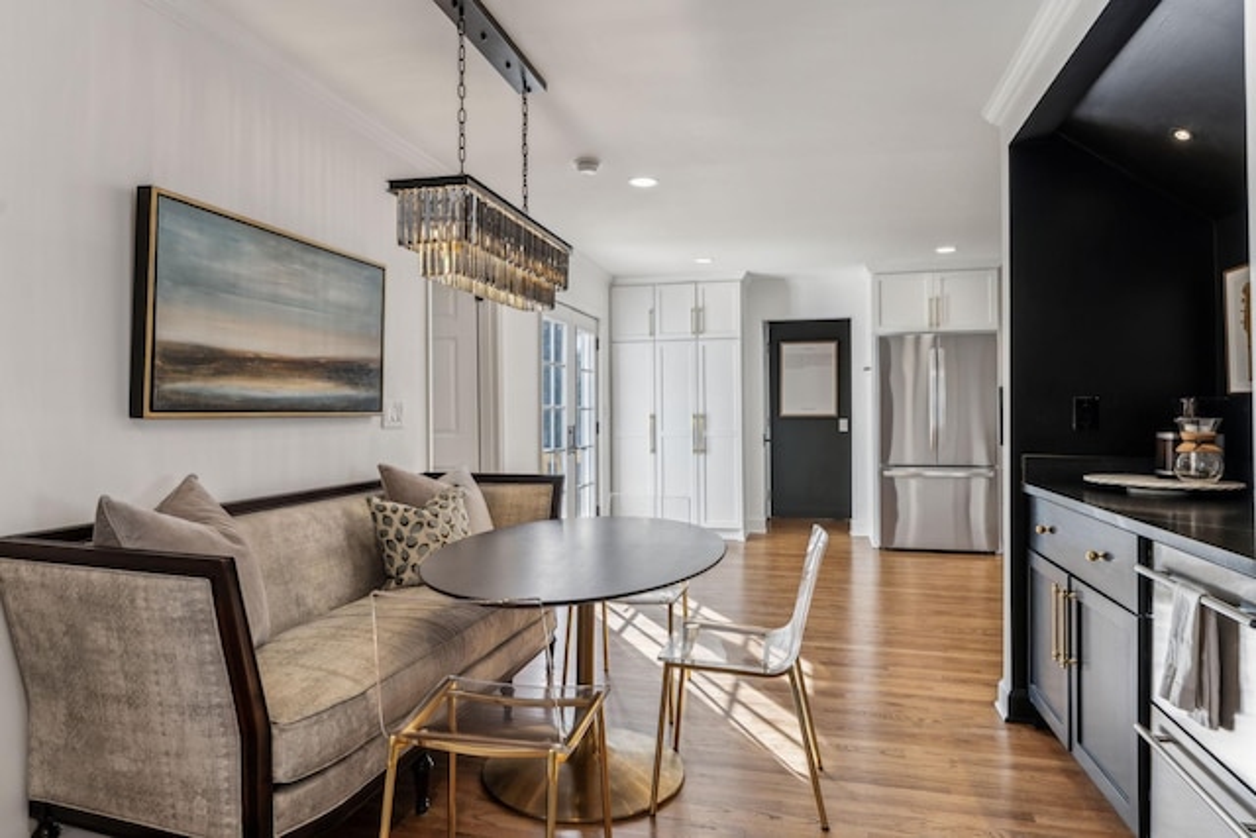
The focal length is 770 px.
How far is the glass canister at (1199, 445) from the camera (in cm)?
241.0
